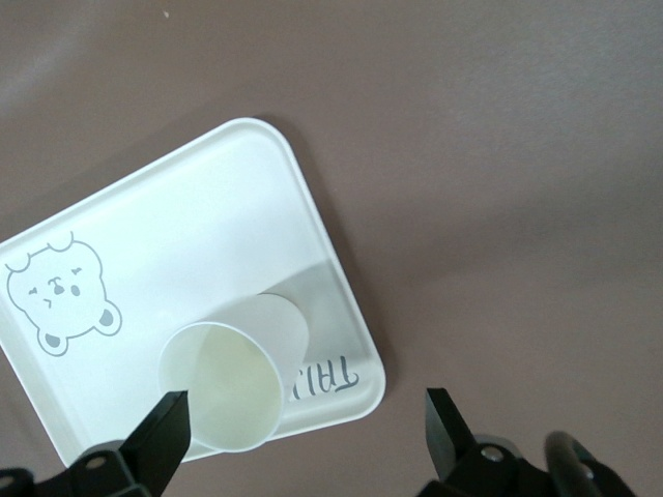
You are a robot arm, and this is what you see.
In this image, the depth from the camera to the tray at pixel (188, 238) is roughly 11.5 inches.
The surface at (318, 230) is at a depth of 10.6 inches.
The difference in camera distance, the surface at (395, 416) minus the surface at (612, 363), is 1.6 inches.
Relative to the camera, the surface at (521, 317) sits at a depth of 10.0 inches.
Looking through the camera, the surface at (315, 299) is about 11.0 inches away.
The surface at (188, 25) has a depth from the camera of 10.4 inches.
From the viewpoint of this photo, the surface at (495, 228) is 9.7 inches away.
